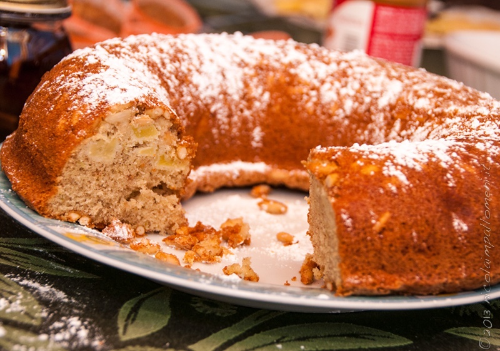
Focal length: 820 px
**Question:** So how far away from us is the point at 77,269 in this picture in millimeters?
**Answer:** 410

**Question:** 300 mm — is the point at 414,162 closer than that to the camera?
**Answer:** No.

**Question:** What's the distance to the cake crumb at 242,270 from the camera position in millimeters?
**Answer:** 419

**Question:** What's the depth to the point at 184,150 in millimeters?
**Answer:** 457

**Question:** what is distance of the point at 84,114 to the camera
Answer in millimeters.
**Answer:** 420

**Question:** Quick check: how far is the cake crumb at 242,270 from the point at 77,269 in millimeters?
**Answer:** 82

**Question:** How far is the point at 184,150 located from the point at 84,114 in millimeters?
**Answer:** 63

